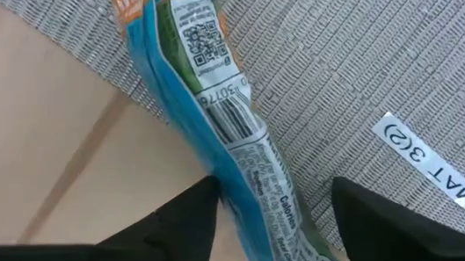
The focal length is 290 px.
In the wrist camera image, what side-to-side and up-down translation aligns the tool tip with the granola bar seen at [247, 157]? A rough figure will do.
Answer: Left by 11mm, up by 19mm.
